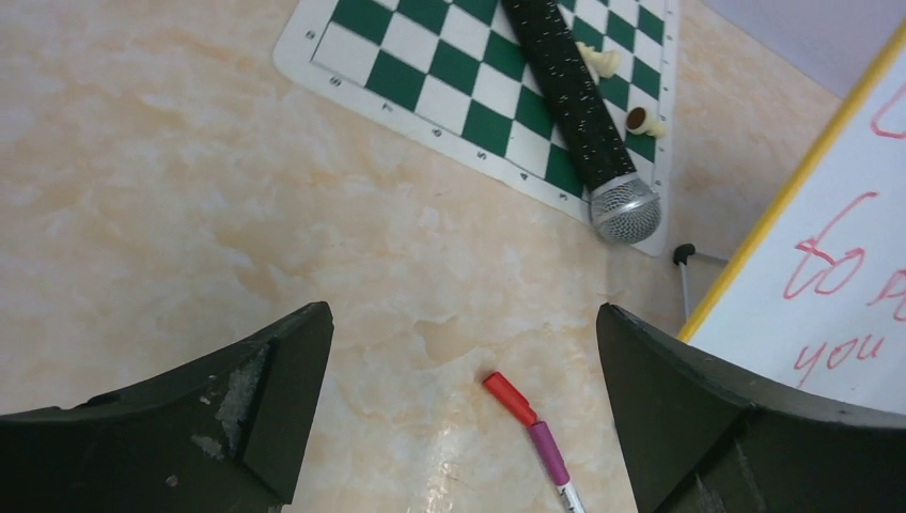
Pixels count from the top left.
Question: Suppose a robot drags the microphone a little to the left. Relative to the image, is that away from the centre or toward the centre?
Answer: toward the centre

Question: In a NumPy image array indexed as img[row, col] with row 0 at the top, is the row index of the red cap at 495,382 larger than that of the microphone?
Answer: yes

Question: Would a rule saying the gripper must be to the right of the microphone, in the camera's view, be satisfied?
Answer: no

